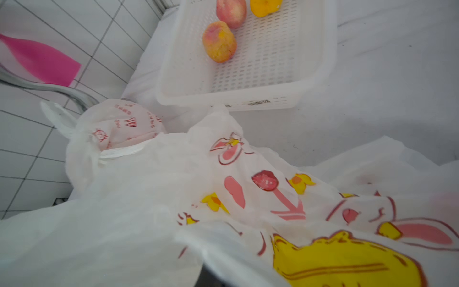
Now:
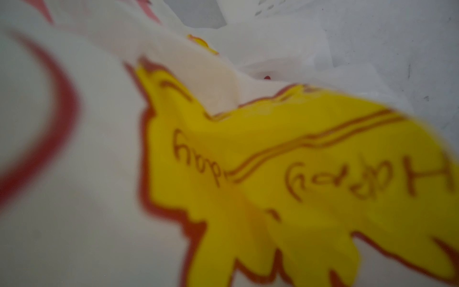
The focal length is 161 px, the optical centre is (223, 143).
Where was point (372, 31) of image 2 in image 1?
[409, 130]
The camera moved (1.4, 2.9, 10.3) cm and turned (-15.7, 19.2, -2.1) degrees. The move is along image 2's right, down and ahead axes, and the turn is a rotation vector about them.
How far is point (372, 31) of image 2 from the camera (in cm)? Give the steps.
Match in image 1: (409, 130)
Lens distortion: small, but non-square pixels can throw off triangulation
Estimated depth ≈ 15.9 cm
